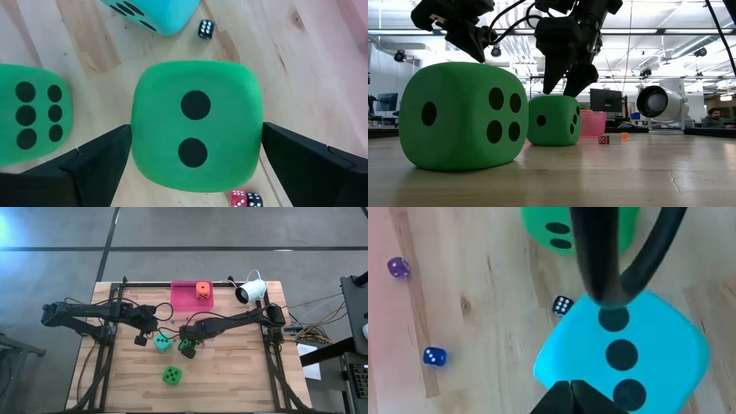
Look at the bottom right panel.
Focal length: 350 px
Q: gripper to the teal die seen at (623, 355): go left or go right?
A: right
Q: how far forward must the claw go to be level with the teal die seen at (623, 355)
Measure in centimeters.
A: 7.4 cm
